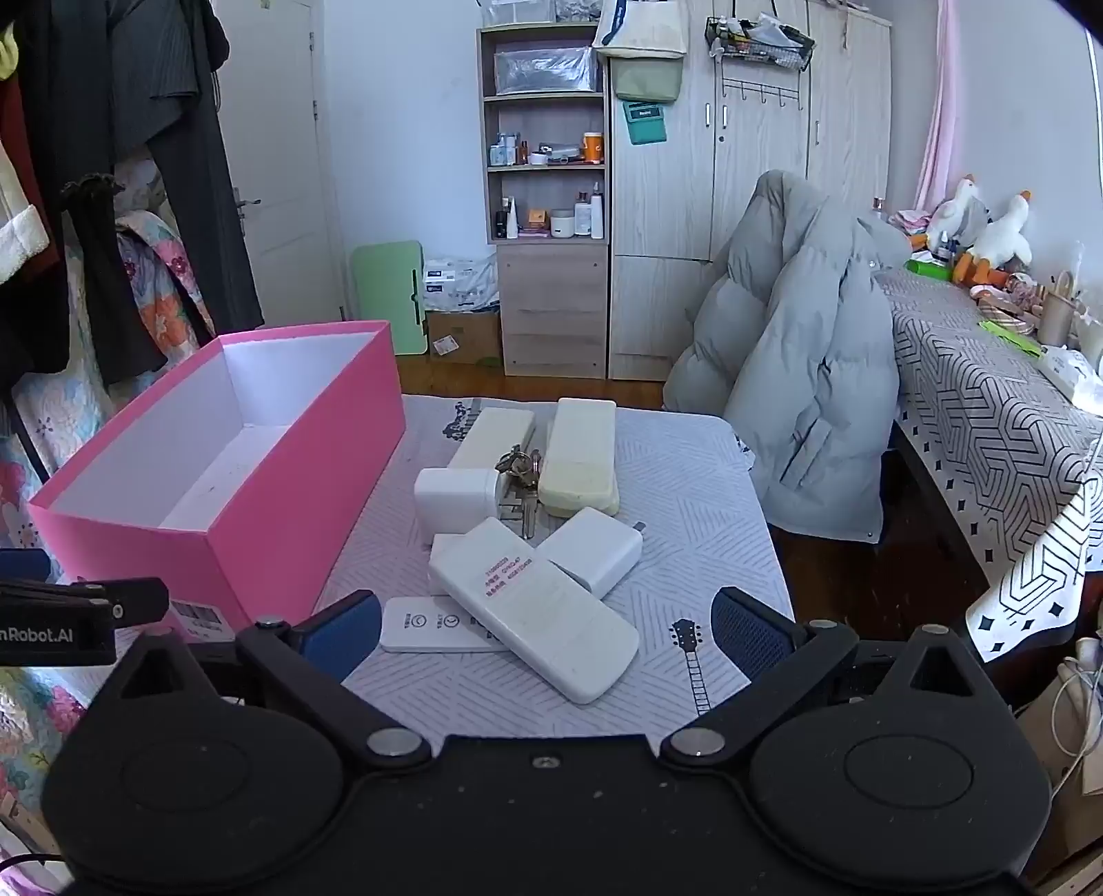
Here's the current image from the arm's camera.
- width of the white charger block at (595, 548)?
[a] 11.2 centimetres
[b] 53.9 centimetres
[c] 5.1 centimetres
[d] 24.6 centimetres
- [c] 5.1 centimetres
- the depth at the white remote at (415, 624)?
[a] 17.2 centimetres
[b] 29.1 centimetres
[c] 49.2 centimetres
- [b] 29.1 centimetres
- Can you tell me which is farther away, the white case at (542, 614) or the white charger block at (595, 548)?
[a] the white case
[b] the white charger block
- [b] the white charger block
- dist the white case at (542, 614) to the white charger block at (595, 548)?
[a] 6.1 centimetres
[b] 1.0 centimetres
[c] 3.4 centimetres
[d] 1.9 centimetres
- [a] 6.1 centimetres
